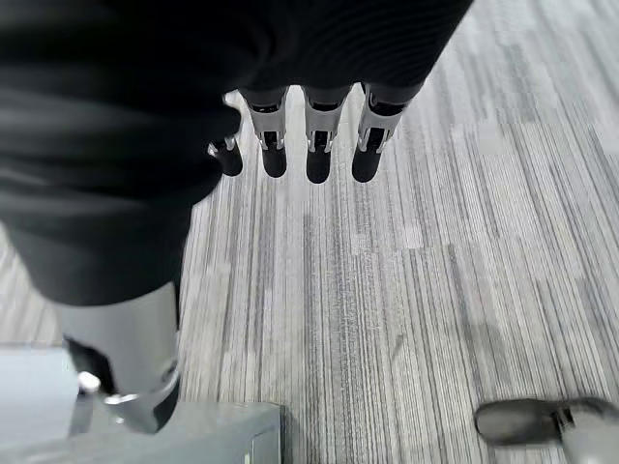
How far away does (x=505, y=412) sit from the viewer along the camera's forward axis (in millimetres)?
455

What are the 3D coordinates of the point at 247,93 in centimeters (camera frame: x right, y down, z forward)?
(-1.9, -6.1, 12.3)

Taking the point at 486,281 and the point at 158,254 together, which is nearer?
the point at 158,254

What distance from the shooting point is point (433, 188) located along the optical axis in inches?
24.27

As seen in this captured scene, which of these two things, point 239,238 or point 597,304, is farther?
point 239,238

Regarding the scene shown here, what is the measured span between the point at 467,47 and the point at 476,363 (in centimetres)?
66.8

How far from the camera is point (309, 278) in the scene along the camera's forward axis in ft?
2.124

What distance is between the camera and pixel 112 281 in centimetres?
6.2

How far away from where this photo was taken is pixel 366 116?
129mm

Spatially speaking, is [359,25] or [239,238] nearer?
[359,25]

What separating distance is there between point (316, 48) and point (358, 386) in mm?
573

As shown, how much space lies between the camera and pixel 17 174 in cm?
4.8

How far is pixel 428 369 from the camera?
1.706 ft

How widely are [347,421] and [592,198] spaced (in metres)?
0.566

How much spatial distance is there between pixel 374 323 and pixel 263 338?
232 mm

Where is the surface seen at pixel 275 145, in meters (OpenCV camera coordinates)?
(-0.011, -0.056, 0.170)

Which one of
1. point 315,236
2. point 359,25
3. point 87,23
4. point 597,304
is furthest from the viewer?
point 315,236

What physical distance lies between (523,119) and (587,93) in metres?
0.118

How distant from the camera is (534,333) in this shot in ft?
1.609

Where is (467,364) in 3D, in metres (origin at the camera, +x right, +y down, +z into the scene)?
(0.283, 0.195, 0.506)

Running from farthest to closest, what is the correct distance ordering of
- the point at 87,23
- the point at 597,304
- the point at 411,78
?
the point at 597,304
the point at 411,78
the point at 87,23

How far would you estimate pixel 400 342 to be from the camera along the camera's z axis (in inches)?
21.53

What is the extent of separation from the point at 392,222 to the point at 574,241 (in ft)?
0.960
